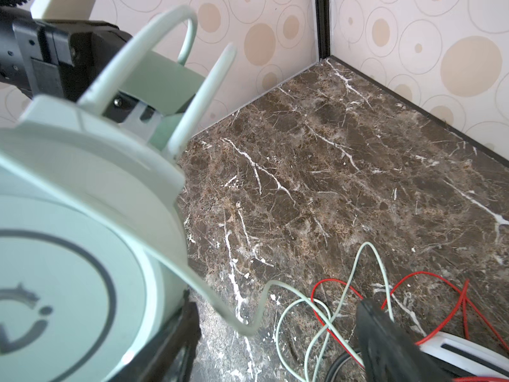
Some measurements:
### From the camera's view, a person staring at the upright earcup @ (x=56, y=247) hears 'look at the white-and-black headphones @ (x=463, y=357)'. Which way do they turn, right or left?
right

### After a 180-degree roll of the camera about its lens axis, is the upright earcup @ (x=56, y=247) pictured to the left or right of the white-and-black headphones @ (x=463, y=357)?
right

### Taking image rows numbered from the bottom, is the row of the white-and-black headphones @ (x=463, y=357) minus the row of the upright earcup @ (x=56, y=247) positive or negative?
negative

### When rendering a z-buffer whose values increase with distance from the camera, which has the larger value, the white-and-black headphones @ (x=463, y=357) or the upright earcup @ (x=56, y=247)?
the white-and-black headphones

